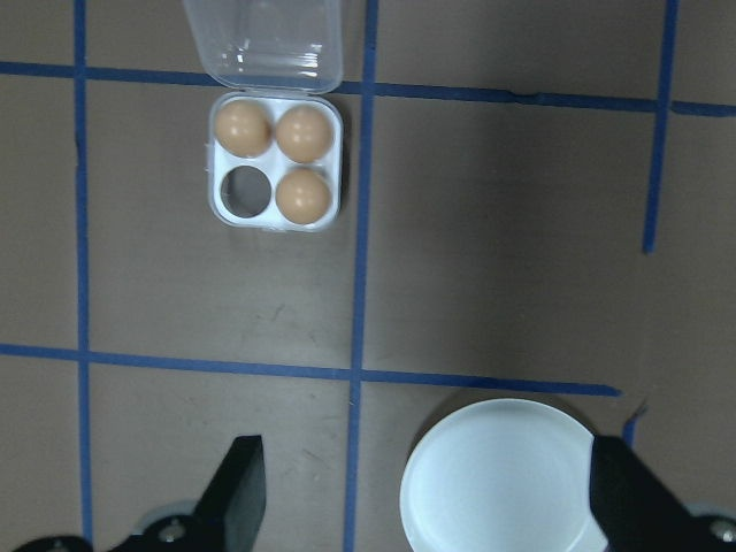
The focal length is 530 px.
Q1. How much is the width of the brown egg at pixel <303, 129> (centimetres)?
A1. 4 cm

Q2. Is the brown egg at pixel <303, 129> or is the plate the farther one from the camera?
A2. the plate

Q3. I'd like to know the distance between the brown egg at pixel <303, 129> and the plate at pixel <495, 482>. Use centimetres.
A3. 33 cm

